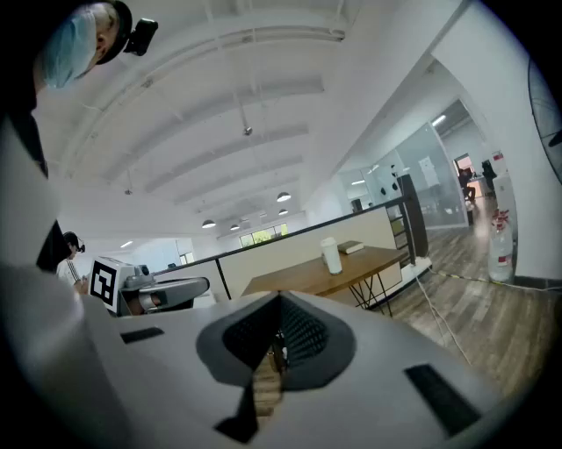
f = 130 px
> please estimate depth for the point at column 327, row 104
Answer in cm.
about 212.4 cm
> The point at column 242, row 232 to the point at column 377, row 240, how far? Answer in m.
about 6.078 m
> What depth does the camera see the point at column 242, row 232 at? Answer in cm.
about 646.7 cm
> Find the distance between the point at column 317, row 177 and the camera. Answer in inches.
about 162.4 in
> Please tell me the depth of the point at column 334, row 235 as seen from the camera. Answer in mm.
about 1167 mm
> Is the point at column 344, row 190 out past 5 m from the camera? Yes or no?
no
